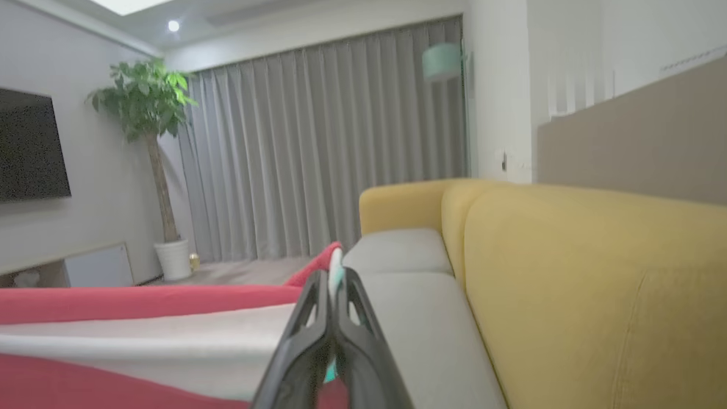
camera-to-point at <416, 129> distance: 3.69 meters
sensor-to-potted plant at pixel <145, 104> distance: 3.07 meters
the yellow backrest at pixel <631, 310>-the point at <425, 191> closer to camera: the yellow backrest at pixel <631, 310>
